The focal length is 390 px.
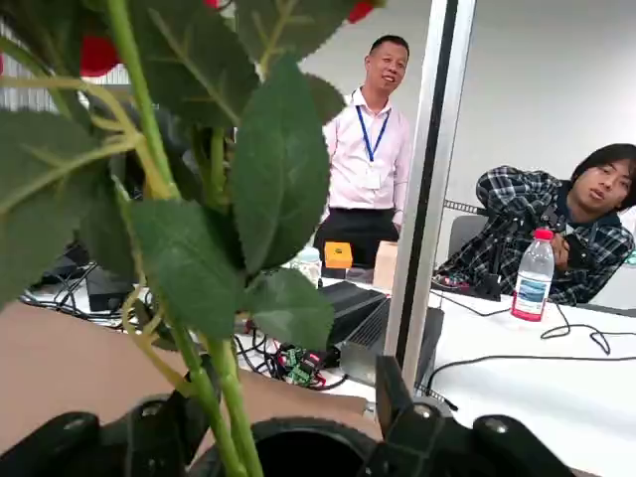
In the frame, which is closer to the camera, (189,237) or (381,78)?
(189,237)

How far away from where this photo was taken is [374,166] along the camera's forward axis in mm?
1639

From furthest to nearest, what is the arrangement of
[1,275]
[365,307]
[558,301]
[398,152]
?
[398,152] > [558,301] > [365,307] > [1,275]

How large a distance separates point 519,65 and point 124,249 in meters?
2.776

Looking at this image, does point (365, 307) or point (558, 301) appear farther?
point (558, 301)

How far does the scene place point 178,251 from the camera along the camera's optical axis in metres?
0.095

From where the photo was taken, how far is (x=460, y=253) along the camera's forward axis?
171.8 cm

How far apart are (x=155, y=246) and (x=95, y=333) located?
0.658 meters

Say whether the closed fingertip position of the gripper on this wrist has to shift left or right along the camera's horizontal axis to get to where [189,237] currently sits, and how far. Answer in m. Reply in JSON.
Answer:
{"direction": "left", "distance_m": 0.025}

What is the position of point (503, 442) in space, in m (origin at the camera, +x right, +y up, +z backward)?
(0.043, -0.047, -0.090)

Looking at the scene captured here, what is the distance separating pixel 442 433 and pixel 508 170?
1742 mm

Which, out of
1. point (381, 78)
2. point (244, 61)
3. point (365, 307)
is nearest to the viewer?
point (244, 61)

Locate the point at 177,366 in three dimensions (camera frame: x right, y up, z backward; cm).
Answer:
(-20.8, -17.9, -56.1)

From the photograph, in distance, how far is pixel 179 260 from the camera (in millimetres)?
95

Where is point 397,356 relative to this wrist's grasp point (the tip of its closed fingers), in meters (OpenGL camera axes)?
(0.098, -0.079, -0.287)

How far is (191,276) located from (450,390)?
22.54 inches

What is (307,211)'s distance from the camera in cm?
10.8

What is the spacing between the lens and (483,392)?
579 millimetres

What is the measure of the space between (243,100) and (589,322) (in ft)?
3.466

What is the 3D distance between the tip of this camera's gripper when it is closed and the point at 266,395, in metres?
0.397

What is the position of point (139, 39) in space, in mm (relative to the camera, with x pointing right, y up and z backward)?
(-49, 55, -103)

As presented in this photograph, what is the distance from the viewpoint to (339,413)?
486 millimetres

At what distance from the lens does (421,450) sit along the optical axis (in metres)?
0.082

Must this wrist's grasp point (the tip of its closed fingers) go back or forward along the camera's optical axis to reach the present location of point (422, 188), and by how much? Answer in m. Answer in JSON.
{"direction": "forward", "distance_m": 0.243}

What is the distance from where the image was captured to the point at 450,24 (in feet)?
1.191

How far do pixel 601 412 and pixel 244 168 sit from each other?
26.52 inches

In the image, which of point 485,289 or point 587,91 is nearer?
point 485,289
